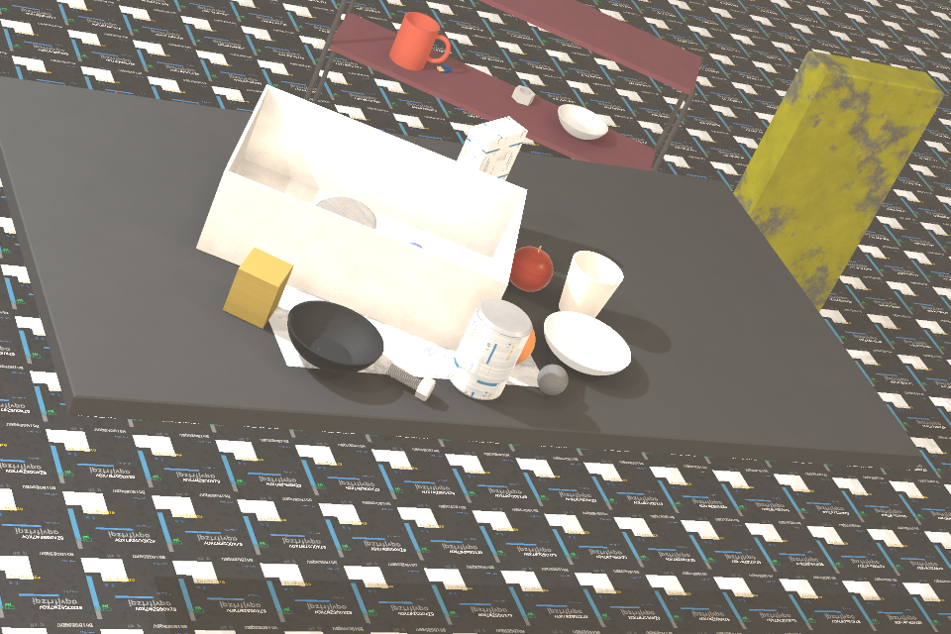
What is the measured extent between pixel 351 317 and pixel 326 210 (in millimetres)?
137

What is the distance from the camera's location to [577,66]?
5.48 m

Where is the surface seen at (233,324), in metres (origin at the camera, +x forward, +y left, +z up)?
(2.474, 0.295, -0.009)

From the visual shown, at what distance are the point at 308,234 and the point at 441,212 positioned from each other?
0.997 feet

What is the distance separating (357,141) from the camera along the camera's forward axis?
2.76m

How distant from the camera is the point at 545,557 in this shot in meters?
3.70

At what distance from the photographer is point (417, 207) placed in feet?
9.19

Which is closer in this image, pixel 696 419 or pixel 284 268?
pixel 284 268

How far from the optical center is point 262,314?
8.130ft

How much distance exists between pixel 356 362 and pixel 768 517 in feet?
5.84

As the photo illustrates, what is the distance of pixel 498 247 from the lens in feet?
9.19

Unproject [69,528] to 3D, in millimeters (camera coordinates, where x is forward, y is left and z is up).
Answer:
(3293, 657, -342)

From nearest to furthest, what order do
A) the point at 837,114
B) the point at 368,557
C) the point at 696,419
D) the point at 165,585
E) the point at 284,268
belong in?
the point at 284,268 → the point at 696,419 → the point at 165,585 → the point at 368,557 → the point at 837,114

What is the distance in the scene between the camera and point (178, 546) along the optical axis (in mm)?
3356

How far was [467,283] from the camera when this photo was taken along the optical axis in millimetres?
2557

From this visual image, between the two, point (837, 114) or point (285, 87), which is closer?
point (837, 114)

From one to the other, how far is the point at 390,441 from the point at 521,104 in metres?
0.76
